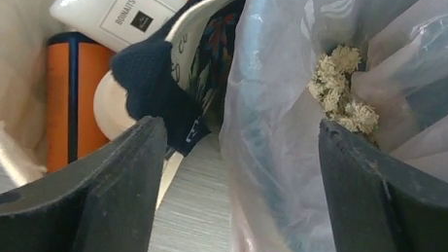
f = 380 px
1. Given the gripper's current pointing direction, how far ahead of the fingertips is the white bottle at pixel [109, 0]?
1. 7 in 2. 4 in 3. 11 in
1.
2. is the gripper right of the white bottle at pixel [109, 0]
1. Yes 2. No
1.
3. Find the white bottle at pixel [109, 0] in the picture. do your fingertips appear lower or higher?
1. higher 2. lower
2.
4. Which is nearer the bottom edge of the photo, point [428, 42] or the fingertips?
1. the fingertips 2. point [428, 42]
1.
